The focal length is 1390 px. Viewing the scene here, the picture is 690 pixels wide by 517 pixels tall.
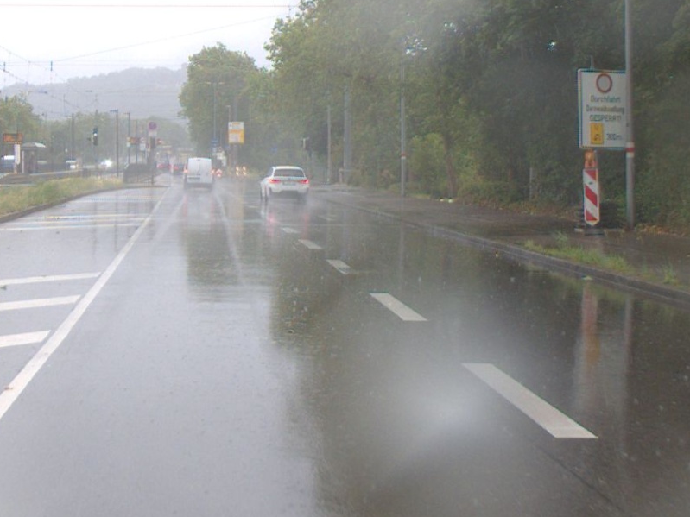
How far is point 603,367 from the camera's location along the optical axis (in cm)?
3017

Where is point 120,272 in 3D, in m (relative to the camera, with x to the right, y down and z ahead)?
(-3.00, 0.18, 18.56)

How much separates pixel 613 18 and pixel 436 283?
52.3 ft

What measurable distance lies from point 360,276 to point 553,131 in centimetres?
1969

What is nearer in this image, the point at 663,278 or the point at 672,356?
the point at 663,278

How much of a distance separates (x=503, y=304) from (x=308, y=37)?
425cm

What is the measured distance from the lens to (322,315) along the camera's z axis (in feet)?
61.4

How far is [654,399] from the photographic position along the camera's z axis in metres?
29.9

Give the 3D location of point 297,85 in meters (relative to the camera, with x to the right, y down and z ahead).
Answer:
(-0.64, -2.21, 18.59)

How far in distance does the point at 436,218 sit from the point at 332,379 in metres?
2.46

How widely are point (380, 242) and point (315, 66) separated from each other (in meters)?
2.40

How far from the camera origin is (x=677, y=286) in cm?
1764

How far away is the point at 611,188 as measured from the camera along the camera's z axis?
3485cm

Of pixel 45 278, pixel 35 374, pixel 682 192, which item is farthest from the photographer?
pixel 682 192

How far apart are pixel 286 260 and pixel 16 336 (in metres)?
6.84

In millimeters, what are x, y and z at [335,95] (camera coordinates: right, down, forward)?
(-126, -2081, 18648)

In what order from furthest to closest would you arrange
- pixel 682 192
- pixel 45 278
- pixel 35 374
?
pixel 682 192
pixel 45 278
pixel 35 374

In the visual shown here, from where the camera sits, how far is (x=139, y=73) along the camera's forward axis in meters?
18.3

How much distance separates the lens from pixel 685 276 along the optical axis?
59.6ft

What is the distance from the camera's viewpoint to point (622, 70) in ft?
98.0

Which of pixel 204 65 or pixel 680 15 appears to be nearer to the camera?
pixel 204 65

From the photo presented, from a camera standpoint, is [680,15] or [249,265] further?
[680,15]

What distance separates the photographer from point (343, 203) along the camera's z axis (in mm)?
18679
